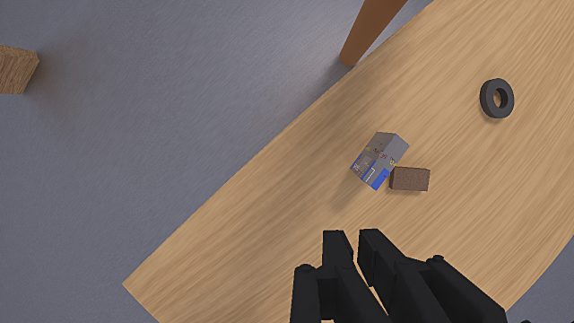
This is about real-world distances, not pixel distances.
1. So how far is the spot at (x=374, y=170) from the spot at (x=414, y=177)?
10.6 cm.
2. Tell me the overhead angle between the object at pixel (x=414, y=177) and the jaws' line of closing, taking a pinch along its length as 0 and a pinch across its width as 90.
4 deg.
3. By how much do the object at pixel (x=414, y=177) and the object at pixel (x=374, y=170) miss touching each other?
2.5 cm.
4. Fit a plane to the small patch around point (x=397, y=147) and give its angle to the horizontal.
0 deg.
